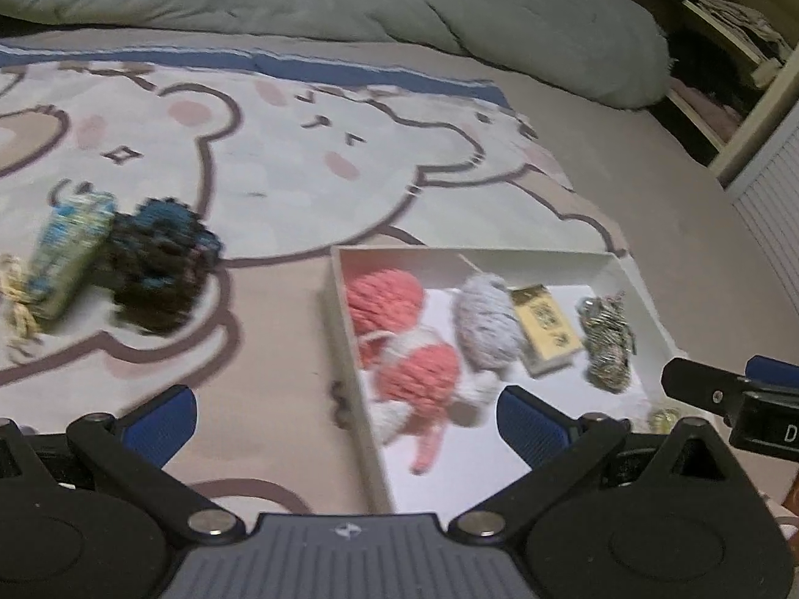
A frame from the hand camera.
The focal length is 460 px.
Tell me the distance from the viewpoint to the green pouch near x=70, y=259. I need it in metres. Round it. 0.24 m.
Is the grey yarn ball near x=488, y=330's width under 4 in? Yes.
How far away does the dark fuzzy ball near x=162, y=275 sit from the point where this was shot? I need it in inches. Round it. 11 in.
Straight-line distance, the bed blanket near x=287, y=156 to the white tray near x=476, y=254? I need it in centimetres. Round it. 21 cm.
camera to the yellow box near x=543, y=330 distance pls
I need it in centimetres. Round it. 36 cm.
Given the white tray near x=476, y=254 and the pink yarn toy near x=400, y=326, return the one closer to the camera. The pink yarn toy.
